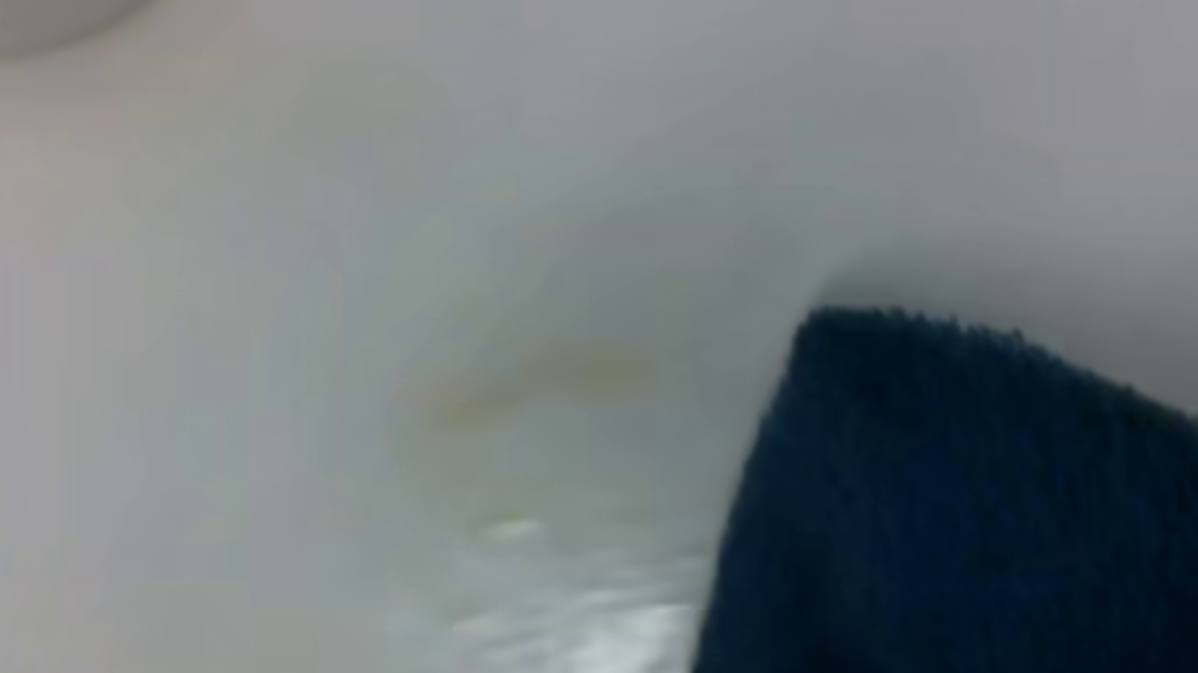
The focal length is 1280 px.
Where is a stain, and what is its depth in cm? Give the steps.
Pixel: (466, 407)
Endpoints: (428, 414), (641, 358)
Span in the image = sqrt((641 - 428)^2 + (414 - 358)^2) = 220 px
Physical span: about 2.4 cm
Depth = focal length * physical span / span in the image = 1280 * 2.4 / 220 = 14.0 cm
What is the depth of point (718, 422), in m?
0.138
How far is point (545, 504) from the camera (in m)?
0.140
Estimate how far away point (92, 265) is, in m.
0.143
